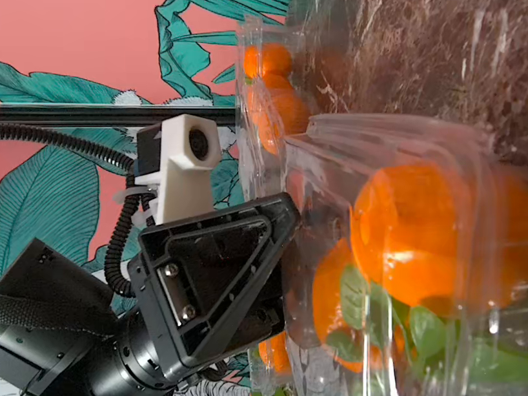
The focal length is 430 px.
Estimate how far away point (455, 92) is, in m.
0.206
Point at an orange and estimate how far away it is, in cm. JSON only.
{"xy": [266, 58], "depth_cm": 52.3}
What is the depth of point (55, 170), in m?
0.877
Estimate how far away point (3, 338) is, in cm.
22.7
